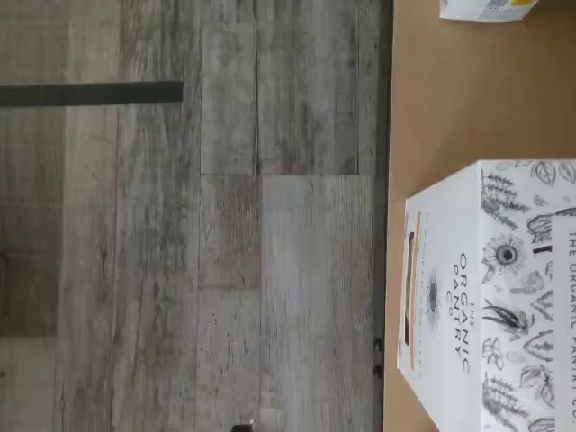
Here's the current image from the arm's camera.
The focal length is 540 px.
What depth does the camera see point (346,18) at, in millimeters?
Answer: 499
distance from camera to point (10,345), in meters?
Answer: 0.480
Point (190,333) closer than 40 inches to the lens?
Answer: yes
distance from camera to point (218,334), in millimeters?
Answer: 466
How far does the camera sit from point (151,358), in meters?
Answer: 0.469
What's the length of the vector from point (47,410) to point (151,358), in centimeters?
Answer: 10.1
